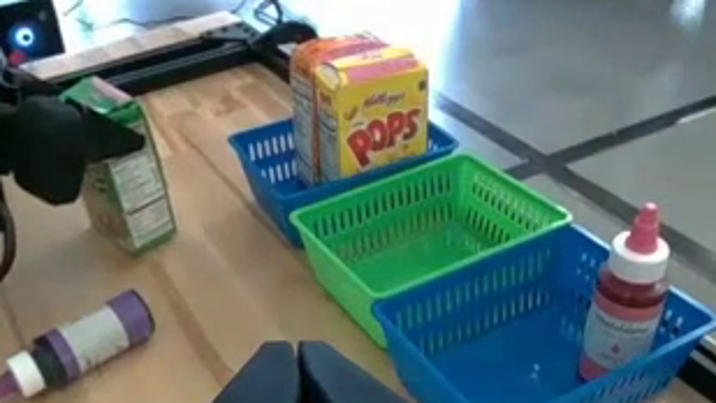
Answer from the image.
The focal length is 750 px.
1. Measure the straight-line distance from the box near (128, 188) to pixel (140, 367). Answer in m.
0.137 m.
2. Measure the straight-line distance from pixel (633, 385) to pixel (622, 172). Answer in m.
1.902 m.
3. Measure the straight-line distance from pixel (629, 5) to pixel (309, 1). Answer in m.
1.316 m.
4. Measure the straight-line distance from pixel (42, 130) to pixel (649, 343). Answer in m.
0.368 m.
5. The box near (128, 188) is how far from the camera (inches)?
21.3 in.
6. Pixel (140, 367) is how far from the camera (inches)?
18.7 in.
